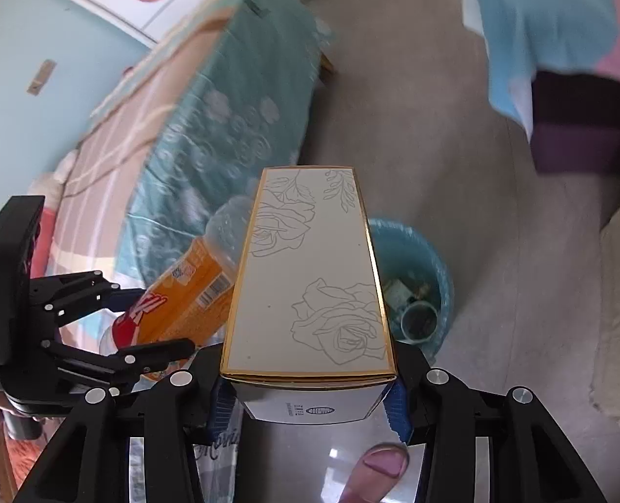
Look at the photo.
The additional distance from the camera to the bottle at (188, 291), beyond the white carton at (310, 281), is 8.0 cm.
The estimated depth of the teal patterned cover at (217, 135) from the camera is 53.9 cm.
The distance from the camera to the spot at (226, 173) comes out to 56.0 cm.
The spot at (334, 176) is at a depth of 13.9 cm.
As for the spot at (467, 138) and the spot at (59, 172), the farther away is the spot at (59, 172).
Depth comparison of the spot at (79, 299) and the spot at (414, 167): the farther is the spot at (414, 167).
The segment joining the white carton at (310, 281) and the bottle at (188, 291) has a length of 11.3 cm.
